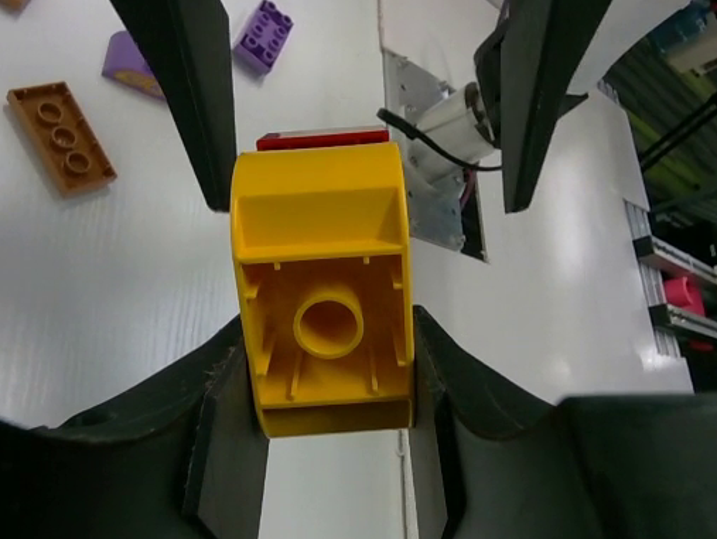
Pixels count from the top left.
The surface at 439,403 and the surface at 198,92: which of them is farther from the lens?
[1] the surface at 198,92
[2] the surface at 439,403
1
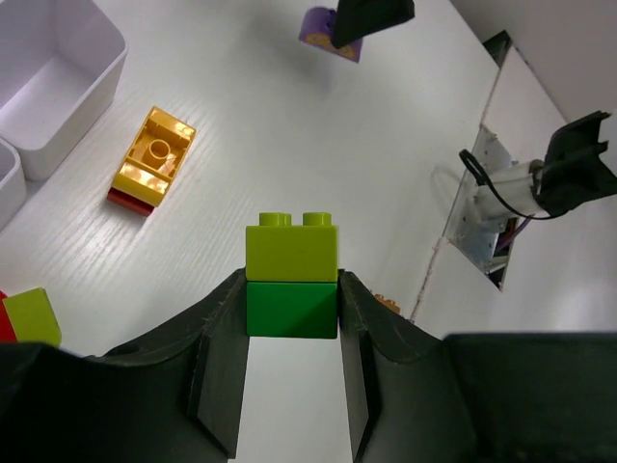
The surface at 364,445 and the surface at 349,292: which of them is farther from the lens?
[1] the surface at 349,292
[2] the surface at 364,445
1
